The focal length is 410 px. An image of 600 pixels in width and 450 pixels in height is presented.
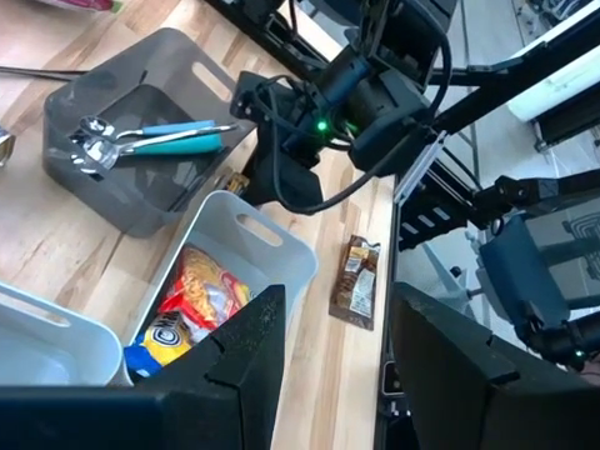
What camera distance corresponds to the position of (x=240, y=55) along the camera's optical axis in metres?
0.61

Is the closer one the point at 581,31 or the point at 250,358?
the point at 250,358

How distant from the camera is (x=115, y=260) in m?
0.38

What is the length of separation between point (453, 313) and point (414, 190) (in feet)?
2.54

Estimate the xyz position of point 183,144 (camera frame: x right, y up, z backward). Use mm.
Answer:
(-129, 89, -450)

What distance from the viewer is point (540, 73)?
1.956 ft

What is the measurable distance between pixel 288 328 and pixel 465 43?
4.29 m

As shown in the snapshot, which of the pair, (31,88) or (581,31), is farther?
(581,31)

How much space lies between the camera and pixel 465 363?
2.58 inches

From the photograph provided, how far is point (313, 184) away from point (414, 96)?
126mm

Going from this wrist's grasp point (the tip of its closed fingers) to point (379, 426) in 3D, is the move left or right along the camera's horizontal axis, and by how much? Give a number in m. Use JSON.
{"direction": "right", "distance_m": 0.088}

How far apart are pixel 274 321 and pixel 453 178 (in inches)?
33.22

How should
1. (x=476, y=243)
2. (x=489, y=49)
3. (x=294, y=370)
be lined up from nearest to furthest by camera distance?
(x=294, y=370) → (x=476, y=243) → (x=489, y=49)

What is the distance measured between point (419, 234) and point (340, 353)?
0.49 m

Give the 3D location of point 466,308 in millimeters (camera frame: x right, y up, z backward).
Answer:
(842, -420, -2028)

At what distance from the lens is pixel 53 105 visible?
335 millimetres

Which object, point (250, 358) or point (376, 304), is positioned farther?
point (376, 304)

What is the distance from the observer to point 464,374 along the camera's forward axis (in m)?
0.07

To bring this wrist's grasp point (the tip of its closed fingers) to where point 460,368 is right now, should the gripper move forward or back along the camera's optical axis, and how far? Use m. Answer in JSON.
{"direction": "back", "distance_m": 0.042}

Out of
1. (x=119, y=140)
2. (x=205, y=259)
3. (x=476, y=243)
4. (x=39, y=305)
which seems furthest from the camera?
(x=476, y=243)

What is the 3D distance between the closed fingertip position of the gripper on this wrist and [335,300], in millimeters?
432

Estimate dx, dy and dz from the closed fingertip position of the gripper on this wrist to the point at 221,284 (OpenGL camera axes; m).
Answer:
(-0.077, -0.030, -0.232)

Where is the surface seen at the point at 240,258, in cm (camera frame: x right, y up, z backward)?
(-6.7, -3.8, -46.1)

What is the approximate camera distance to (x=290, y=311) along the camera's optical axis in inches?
16.19

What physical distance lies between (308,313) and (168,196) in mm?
215

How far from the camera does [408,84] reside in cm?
35.4

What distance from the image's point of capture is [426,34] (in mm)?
344
